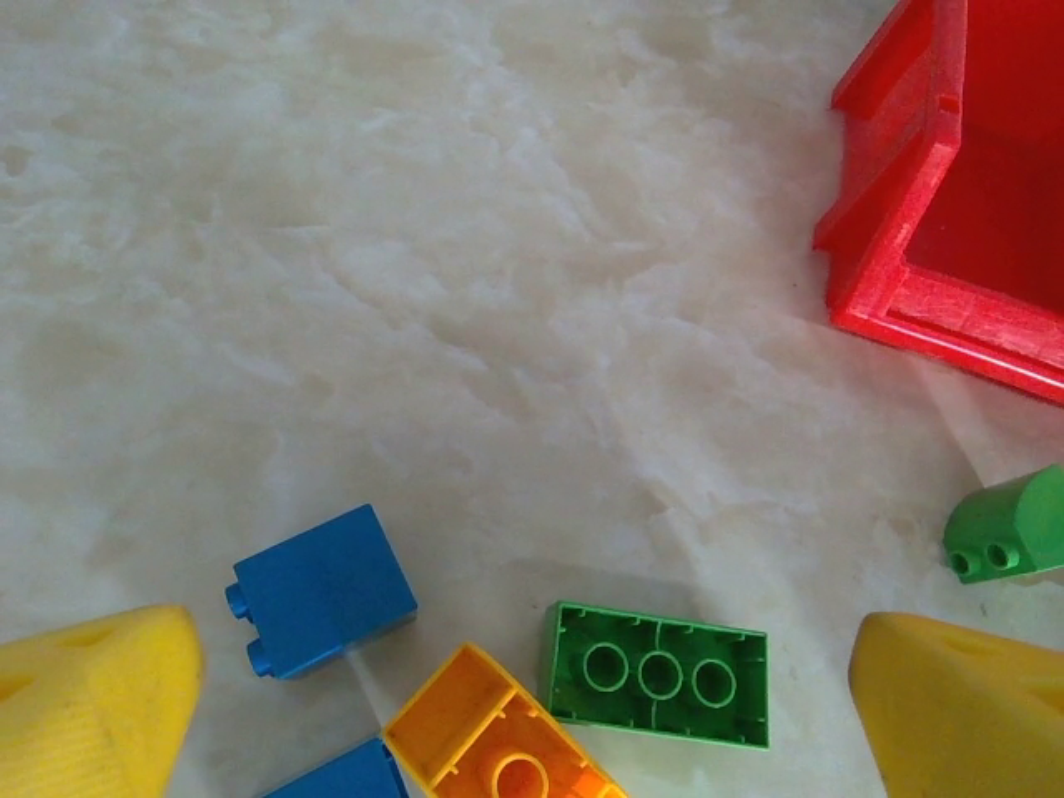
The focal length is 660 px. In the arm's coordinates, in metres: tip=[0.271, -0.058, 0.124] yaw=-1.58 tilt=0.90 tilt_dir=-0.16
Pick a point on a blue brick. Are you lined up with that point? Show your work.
Blue brick: at (323, 591)
Going straight down, the gripper lands at: (462, 670)
Gap right in the picture ≈ -0.037 m
Gap up in the picture ≈ 0.019 m
Picture right, in the arm's axes = (cos(yaw), sin(yaw)) = (cos(-1.58), sin(-1.58)) = (-0.009, -1.000)
Picture up, in the arm's axes = (-sin(yaw), cos(yaw)) = (1.000, -0.009)
Move = gap right * picture right + gap up * picture up = -0.037 * (-0.009, -1.000) + 0.019 * (1.000, -0.009) = (0.019, 0.037) m
New position = tip + move = (0.271, -0.058) + (0.019, 0.037) = (0.290, -0.021) m
Length of the move = sqrt(0.019^2 + 0.037^2) = 0.042 m
Lined up (within 0.02 m)? 0.042 >= 0.02, so no
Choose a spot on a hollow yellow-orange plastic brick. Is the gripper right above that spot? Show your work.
Hollow yellow-orange plastic brick: at (474, 735)
Going straight down, the gripper lands at: (462, 670)
Gap right in the picture ≈ 0.002 m
Gap up in the picture ≈ -0.015 m
Picture right, in the arm's axes = (cos(yaw), sin(yaw)) = (cos(-1.58), sin(-1.58)) = (-0.009, -1.000)
Picture up, in the arm's axes = (-sin(yaw), cos(yaw)) = (1.000, -0.009)
Move = gap right * picture right + gap up * picture up = 0.002 * (-0.009, -1.000) + (-0.015) * (1.000, -0.009) = (-0.015, -0.002) m
New position = tip + move = (0.271, -0.058) + (-0.015, -0.002) = (0.256, -0.060) m
Length of the move = sqrt((-0.015)^2 + (-0.002)^2) = 0.015 m
Lined up (within 0.02 m)? 0.015 < 0.02, so yes
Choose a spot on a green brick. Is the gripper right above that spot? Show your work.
Green brick: at (634, 672)
Going straight down, the gripper lands at: (462, 670)
Gap right in the picture ≈ 0.049 m
Gap up in the picture ≈ 0.000 m
Picture right, in the arm's axes = (cos(yaw), sin(yaw)) = (cos(-1.58), sin(-1.58)) = (-0.009, -1.000)
Picture up, in the arm's axes = (-sin(yaw), cos(yaw)) = (1.000, -0.009)
Move = gap right * picture right + gap up * picture up = 0.049 * (-0.009, -1.000) + 0.000 * (1.000, -0.009) = (0.000, -0.049) m
New position = tip + move = (0.271, -0.058) + (0.000, -0.049) = (0.271, -0.107) m
Length of the move = sqrt(0.000^2 + (-0.049)^2) = 0.049 m
Lined up (within 0.02 m)? 0.049 >= 0.02, so no
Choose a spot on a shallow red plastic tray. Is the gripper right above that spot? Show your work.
Shallow red plastic tray: at (940, 233)
Going straight down, the gripper lands at: (462, 670)
Gap right in the picture ≈ 0.211 m
Gap up in the picture ≈ 0.190 m
Picture right, in the arm's axes = (cos(yaw), sin(yaw)) = (cos(-1.58), sin(-1.58)) = (-0.009, -1.000)
Picture up, in the arm's axes = (-sin(yaw), cos(yaw)) = (1.000, -0.009)
Move = gap right * picture right + gap up * picture up = 0.211 * (-0.009, -1.000) + 0.190 * (1.000, -0.009) = (0.188, -0.213) m
New position = tip + move = (0.271, -0.058) + (0.188, -0.213) = (0.459, -0.271) m
Length of the move = sqrt(0.188^2 + (-0.213)^2) = 0.284 m
Lined up (within 0.02 m)? 0.284 >= 0.02, so no
